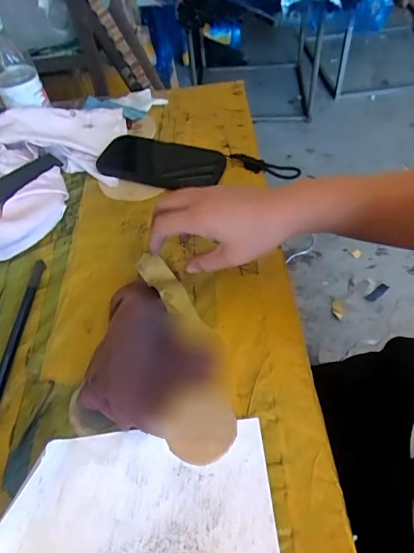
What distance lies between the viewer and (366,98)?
5.654 ft

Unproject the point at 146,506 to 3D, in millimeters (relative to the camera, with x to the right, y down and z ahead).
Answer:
(-46, 175, 309)

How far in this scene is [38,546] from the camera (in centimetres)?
29.6

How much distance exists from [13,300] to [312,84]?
1675 mm

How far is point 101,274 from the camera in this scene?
446mm

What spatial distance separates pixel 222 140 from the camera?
1.900 feet

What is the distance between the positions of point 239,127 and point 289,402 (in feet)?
1.333

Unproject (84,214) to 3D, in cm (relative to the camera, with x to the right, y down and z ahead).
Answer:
(-15.3, -7.7, 50.8)

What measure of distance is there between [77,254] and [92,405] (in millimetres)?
193

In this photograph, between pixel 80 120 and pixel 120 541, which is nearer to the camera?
pixel 120 541

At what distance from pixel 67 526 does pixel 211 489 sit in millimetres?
110

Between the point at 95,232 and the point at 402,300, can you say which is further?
the point at 402,300

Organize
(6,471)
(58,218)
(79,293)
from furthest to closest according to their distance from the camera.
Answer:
(58,218), (79,293), (6,471)

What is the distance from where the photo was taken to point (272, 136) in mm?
1624

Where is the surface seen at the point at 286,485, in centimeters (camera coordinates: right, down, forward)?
(6.1, 16.2, 31.5)

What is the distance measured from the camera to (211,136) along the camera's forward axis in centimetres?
58.3

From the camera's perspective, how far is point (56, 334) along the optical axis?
0.408 metres

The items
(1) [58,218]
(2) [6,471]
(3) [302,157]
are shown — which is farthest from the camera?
(3) [302,157]

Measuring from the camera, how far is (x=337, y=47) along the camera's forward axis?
1.965 m

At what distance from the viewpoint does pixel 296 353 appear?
1.278 ft

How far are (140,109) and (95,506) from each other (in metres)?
0.540

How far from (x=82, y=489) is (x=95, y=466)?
0.018 meters

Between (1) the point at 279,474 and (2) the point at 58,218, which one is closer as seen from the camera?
(1) the point at 279,474
